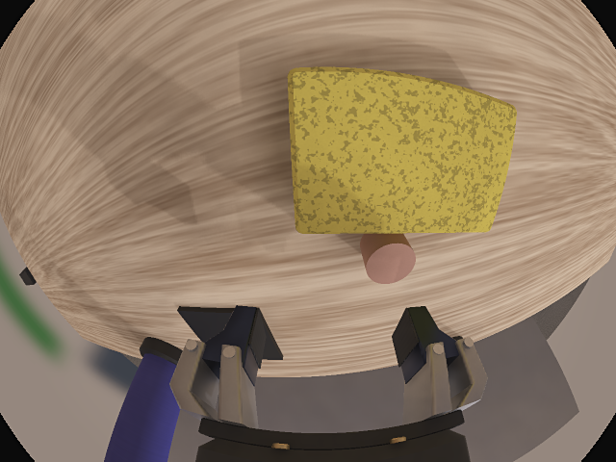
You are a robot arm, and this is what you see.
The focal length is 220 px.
Estimate depth: the sponge at x=395, y=152. Use a full sentence.

The camera sees the sponge at x=395, y=152 at a depth of 71 millimetres.

Find the depth of pixel x=114, y=108. Use a full sentence.

The distance between the lens and pixel x=114, y=108 is 83 millimetres.

Which one is deeper in the image, pixel x=384, y=107 or the cylinder at x=387, y=256? Use a full sentence.

For the cylinder at x=387, y=256 versus pixel x=384, y=107, the deeper object is the cylinder at x=387, y=256.

Pixel x=293, y=425 or pixel x=243, y=29, which one's closer? Use a full sentence.

The nearer to the camera, of pixel x=243, y=29 and pixel x=293, y=425, is pixel x=243, y=29.

If you stretched a string from the cylinder at x=387, y=256 straight to pixel x=384, y=107, how long would it be? Use a full sentence.

The actual distance between the cylinder at x=387, y=256 and pixel x=384, y=107 is close to 69 millimetres.

How far are pixel x=243, y=29 and the sponge at x=395, y=152 from each other? Use a full sentence.

Taking depth into account, pixel x=243, y=29 and the sponge at x=395, y=152 are 88 millimetres apart.

From this vantage point, how far off is pixel x=262, y=64? Use a full sentence.

Relative to the camera, pixel x=262, y=64 sits at a depth of 78 millimetres.

